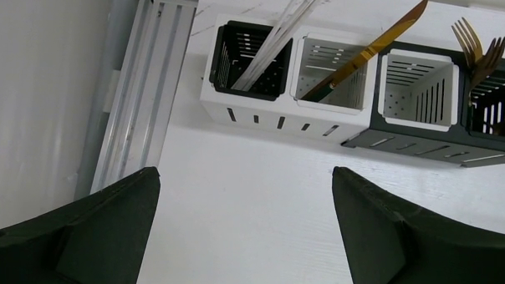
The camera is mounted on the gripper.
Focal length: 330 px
Tell me the gap between the fingertips and the gold knife. In centimeters, please. Return JSON.
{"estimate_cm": 28.1}

